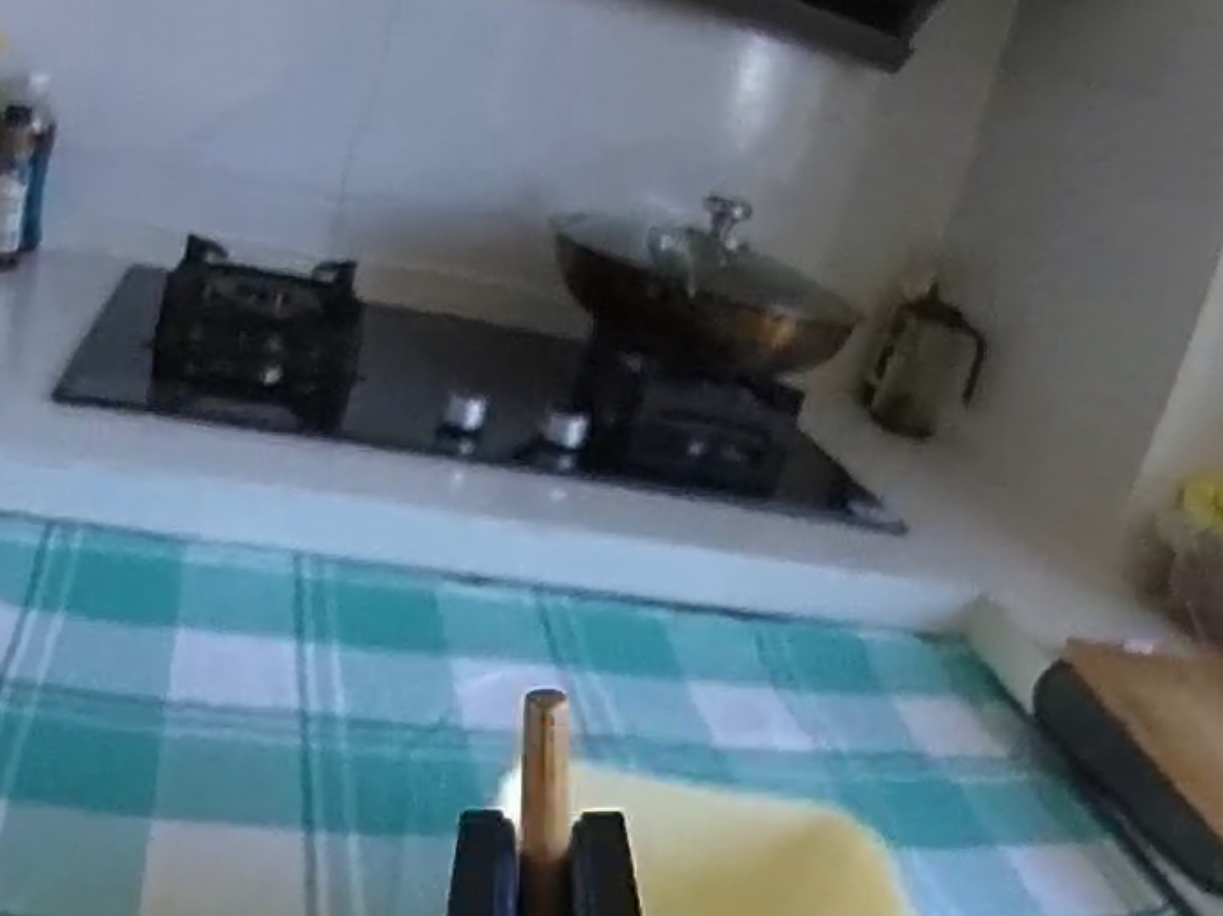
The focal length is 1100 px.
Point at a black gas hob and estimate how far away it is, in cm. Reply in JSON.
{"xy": [210, 341], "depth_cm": 90.5}
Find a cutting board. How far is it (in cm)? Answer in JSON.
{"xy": [1215, 734], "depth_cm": 71.4}
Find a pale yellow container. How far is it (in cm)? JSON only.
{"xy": [791, 884], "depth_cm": 43.0}
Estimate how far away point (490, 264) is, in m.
1.279
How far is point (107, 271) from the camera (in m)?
1.097
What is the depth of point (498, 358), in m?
1.136
